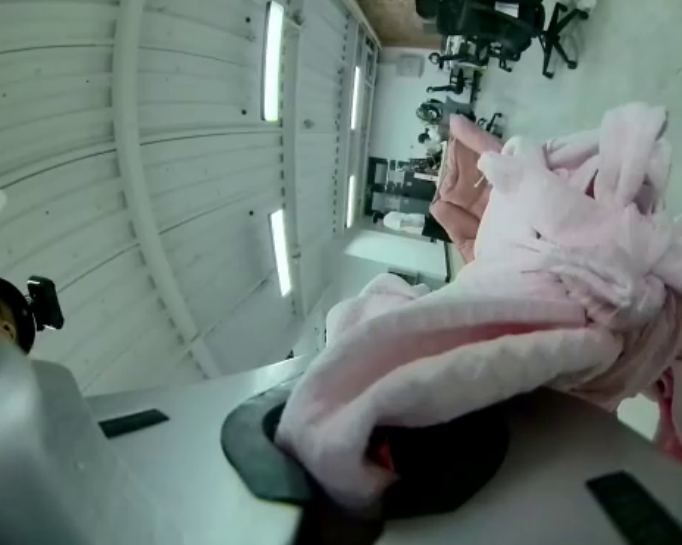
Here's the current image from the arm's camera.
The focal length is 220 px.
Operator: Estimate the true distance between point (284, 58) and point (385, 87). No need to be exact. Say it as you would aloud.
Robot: eleven feet
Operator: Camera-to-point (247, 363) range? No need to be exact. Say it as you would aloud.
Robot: eleven feet
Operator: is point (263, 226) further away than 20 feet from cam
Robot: no
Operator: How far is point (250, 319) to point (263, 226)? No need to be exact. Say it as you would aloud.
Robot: four feet
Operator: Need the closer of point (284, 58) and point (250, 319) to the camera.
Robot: point (284, 58)
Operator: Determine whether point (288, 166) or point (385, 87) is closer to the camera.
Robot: point (288, 166)
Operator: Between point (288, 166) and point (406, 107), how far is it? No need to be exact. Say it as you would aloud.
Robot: twelve feet
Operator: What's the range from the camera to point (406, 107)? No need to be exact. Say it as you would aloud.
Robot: fourteen feet
